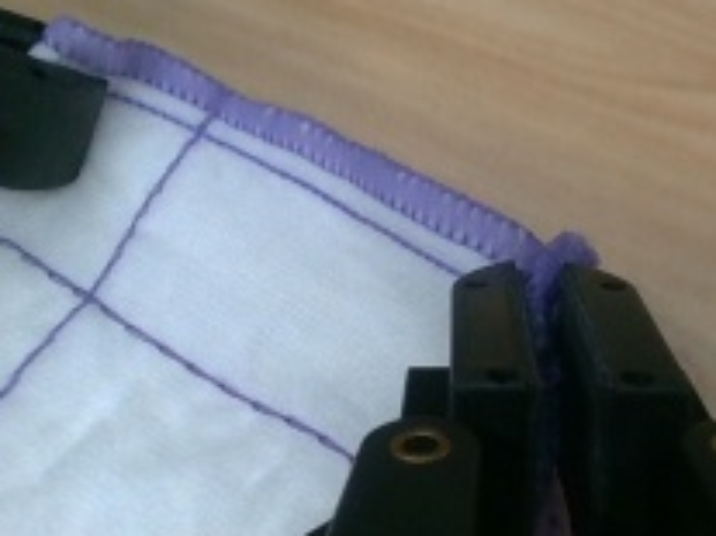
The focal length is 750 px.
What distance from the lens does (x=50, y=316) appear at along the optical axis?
15.2 cm

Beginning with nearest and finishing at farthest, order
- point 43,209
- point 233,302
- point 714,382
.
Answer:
point 714,382
point 233,302
point 43,209

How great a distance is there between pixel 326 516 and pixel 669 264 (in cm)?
7.2

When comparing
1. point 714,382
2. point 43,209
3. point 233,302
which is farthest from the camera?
point 43,209

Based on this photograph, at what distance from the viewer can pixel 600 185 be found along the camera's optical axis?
13.9 centimetres

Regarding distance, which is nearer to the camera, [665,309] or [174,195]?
[665,309]

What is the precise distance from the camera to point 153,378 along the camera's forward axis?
14.0 cm

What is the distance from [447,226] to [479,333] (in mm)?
51

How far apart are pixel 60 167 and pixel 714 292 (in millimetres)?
125

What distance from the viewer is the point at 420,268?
0.416 ft

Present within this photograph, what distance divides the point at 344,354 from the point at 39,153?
2.79 inches

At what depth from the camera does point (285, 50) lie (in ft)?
0.581

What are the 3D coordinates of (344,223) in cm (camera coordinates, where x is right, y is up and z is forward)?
(-0.2, 0.8, 14.0)

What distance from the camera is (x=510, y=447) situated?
0.236ft

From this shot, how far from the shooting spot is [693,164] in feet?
0.450

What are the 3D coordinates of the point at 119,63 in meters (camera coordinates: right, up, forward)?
(-0.045, 0.040, 0.155)

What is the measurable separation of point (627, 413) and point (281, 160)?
3.68 inches

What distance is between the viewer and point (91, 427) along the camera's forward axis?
0.452 feet

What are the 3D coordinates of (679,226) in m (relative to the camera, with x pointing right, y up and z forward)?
(0.059, 0.008, 0.131)

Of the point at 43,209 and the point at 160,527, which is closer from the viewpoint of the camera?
the point at 160,527

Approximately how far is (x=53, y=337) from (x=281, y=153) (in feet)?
0.180

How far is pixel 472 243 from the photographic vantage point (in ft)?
0.416
